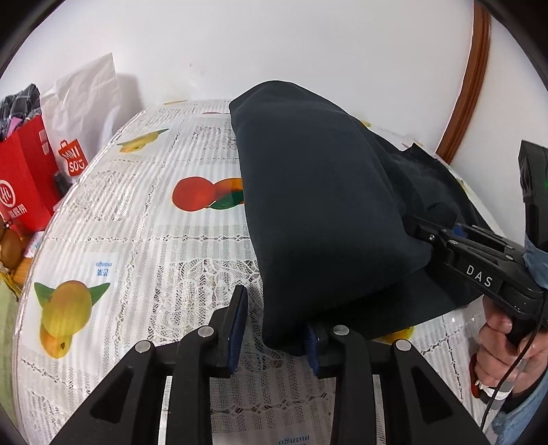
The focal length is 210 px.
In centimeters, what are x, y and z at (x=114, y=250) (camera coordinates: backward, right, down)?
(-13.3, -12.6, 1.2)

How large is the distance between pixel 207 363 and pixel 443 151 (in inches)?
35.93

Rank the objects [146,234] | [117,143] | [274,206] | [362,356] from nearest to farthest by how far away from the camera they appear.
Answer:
1. [362,356]
2. [274,206]
3. [146,234]
4. [117,143]

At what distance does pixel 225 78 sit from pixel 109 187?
1.206 feet

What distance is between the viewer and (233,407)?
85 mm

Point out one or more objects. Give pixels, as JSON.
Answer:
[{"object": "red paper shopping bag", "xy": [23, 177]}, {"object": "white paper bag", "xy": [88, 103]}, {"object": "black long-sleeved knit sweatshirt", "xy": [318, 212]}]

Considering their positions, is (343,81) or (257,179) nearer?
(257,179)

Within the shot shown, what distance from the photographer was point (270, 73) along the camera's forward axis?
0.377 metres

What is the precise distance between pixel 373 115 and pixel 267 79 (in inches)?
12.22

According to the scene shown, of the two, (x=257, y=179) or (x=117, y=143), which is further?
(x=117, y=143)

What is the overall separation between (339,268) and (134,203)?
18.5 centimetres

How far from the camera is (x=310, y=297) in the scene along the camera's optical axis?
9.3 cm

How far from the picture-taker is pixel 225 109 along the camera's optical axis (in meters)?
0.363

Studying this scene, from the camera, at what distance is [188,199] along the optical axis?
0.601 feet

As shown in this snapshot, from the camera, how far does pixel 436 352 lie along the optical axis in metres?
0.109

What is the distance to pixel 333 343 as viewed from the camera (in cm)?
7.3

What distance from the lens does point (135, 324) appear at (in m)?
0.104

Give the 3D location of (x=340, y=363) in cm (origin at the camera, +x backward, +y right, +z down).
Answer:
(-6.4, 2.5, 4.7)
